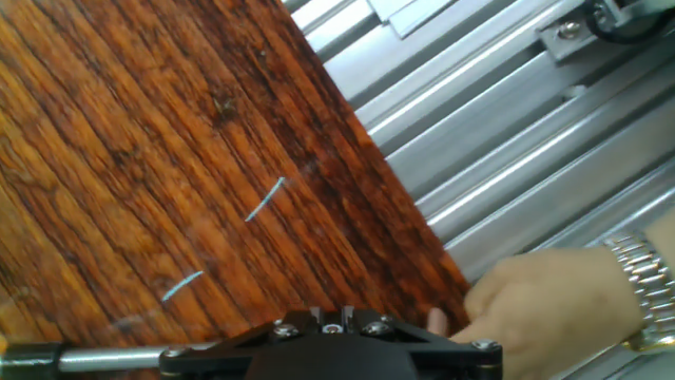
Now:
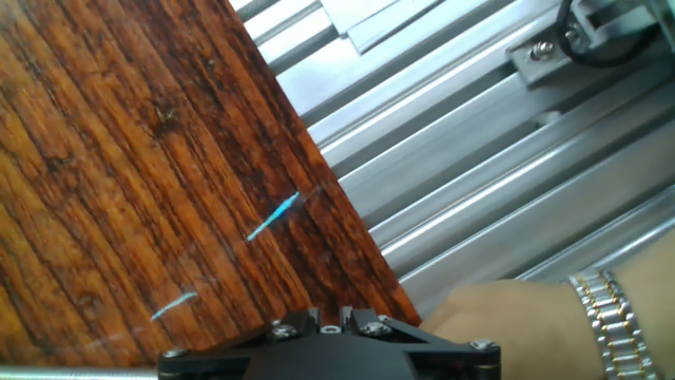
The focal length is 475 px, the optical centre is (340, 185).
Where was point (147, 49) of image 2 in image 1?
[201, 43]
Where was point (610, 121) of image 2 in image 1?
[631, 91]
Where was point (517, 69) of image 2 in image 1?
[546, 47]
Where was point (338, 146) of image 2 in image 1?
[384, 126]
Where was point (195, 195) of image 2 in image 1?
[255, 179]
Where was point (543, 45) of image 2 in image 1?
[570, 25]
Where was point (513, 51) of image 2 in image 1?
[542, 30]
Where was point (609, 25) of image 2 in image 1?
[633, 5]
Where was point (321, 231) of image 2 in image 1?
[372, 206]
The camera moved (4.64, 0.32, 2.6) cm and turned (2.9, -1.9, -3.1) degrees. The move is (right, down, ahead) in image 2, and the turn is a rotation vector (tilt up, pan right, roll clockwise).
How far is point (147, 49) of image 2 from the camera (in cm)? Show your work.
Same point in image 1: (201, 43)
Lens distortion: small
Corrected for the turn = (201, 43) rotated by (-2.9, 1.9, 3.1) degrees = (227, 63)
Disparity in x = 227 − 147 = 80 px
Pixels from centre = 227 − 340 = -113 px
Depth = (focal length × move right − pixels from centre × move ahead) ÷ disparity = (475 × 4.64 − (-113) × 2.6) ÷ 80 = (2204 − (-293.8)) ÷ 80 = 2497.8 ÷ 80 = 31.2 cm
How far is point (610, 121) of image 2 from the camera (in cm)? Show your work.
Same point in image 1: (631, 91)
Lens distortion: small
Corrected for the turn = (631, 91) rotated by (-2.9, 1.9, 3.1) degrees = (655, 130)
Disparity in x = 655 − 610 = 45 px
Pixels from centre = 655 − 340 = 315 px
Depth = (focal length × move right − pixels from centre × move ahead) ÷ disparity = (475 × 4.64 − 315 × 2.6) ÷ 45 = (2204 − 819) ÷ 45 = 1385 ÷ 45 = 30.8 cm
